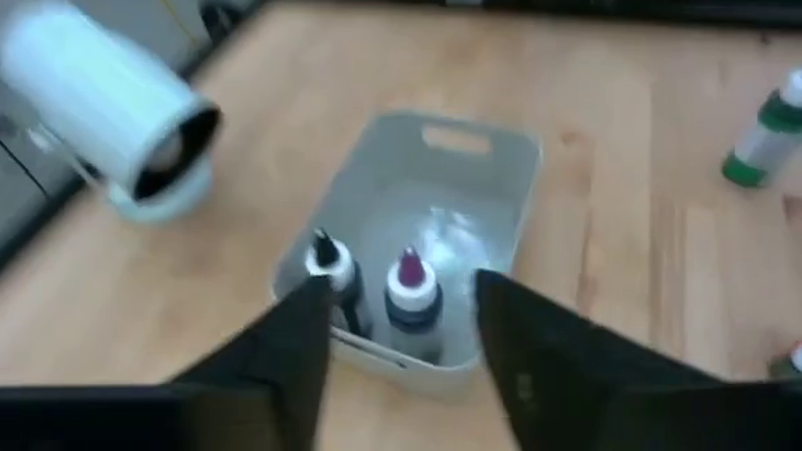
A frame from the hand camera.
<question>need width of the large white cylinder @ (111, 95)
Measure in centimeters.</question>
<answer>10.2</answer>
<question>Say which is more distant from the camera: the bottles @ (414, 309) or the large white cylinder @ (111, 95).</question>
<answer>large white cylinder</answer>
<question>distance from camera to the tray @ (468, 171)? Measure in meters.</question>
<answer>0.395</answer>
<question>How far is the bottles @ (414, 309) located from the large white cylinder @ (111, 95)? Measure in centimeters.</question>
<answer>27.8</answer>
